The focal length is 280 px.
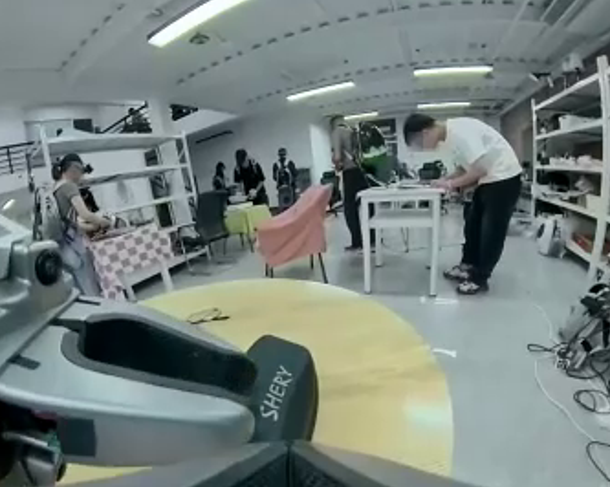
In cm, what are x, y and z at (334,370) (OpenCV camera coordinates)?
(3.1, 13.0, 26.4)

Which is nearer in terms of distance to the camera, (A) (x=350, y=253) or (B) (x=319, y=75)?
(A) (x=350, y=253)

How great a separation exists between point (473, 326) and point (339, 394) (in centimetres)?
167.7

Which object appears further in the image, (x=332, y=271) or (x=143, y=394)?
(x=332, y=271)

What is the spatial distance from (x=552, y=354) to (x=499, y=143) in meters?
1.32

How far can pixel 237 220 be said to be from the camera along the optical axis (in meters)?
3.96

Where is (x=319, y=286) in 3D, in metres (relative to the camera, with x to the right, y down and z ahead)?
(0.027, 0.077, 0.497)

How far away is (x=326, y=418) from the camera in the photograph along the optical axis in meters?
0.20

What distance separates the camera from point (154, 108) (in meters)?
3.99

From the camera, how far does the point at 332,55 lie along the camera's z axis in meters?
4.15

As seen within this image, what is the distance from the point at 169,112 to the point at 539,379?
5.38m

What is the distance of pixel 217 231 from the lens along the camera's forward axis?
130.78 inches

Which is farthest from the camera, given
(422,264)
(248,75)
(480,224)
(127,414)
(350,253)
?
(248,75)

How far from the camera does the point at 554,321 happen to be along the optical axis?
140.8cm

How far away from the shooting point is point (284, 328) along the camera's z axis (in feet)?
1.19

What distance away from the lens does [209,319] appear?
1.359 feet

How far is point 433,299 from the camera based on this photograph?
1934mm

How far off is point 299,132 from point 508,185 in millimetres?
4984

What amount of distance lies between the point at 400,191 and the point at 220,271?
2.37 meters

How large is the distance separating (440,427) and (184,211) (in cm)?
449.0

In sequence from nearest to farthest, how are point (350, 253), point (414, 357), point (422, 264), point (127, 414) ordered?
point (127, 414) < point (414, 357) < point (422, 264) < point (350, 253)

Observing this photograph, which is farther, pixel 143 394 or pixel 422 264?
pixel 422 264

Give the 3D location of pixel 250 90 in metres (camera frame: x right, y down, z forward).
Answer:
(-0.994, -2.899, 5.049)
